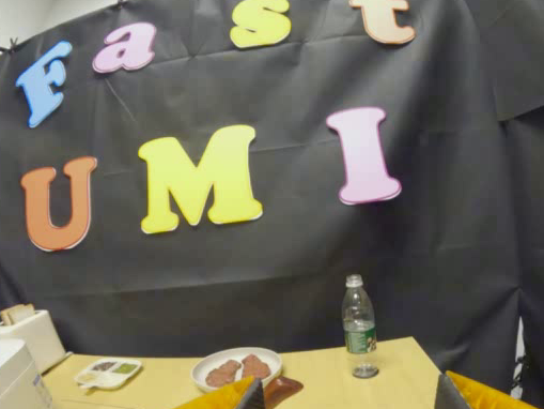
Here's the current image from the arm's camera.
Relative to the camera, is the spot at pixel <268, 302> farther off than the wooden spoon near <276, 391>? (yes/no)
yes
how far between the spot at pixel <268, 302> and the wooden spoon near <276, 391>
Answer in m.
0.601 m
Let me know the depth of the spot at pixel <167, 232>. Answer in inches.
36.2 in
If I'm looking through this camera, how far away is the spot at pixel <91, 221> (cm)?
92.7 cm
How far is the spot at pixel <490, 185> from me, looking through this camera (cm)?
82.3 cm
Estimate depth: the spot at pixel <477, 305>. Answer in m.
0.819 m
